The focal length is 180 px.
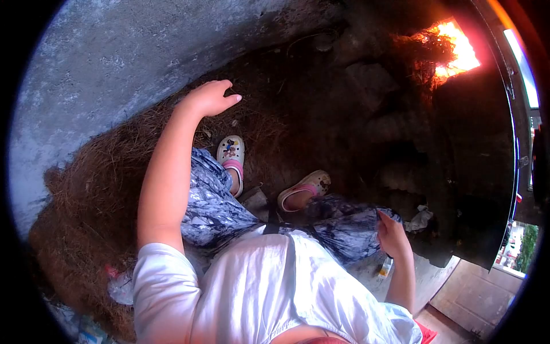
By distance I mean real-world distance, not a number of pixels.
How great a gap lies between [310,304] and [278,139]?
0.600 meters

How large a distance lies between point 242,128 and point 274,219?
427 millimetres

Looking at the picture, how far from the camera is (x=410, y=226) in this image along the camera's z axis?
69.6 centimetres

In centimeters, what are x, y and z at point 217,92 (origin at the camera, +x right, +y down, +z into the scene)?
(-10.6, -13.2, 27.1)

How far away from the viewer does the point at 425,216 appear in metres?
0.658

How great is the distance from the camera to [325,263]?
0.247 meters

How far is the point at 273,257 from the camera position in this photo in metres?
0.237

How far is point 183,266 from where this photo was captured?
0.183m

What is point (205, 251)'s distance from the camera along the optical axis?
0.367 meters

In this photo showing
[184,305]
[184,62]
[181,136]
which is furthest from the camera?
[184,62]

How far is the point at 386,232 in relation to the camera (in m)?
0.327

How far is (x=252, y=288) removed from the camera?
177mm

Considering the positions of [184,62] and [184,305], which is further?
[184,62]

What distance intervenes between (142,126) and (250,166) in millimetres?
540

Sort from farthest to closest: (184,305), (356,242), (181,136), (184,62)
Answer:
(184,62)
(356,242)
(181,136)
(184,305)

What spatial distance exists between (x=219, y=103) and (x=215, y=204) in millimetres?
205

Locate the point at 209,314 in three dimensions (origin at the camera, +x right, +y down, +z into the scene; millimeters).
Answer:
(-76, 161, 131)

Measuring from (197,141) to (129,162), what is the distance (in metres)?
0.331

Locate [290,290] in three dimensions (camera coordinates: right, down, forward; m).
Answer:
(0.016, 0.165, 0.194)

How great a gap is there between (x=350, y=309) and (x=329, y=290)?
4.8 centimetres

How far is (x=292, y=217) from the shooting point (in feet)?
2.481

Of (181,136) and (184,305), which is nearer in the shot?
(184,305)

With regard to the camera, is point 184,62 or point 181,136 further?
point 184,62
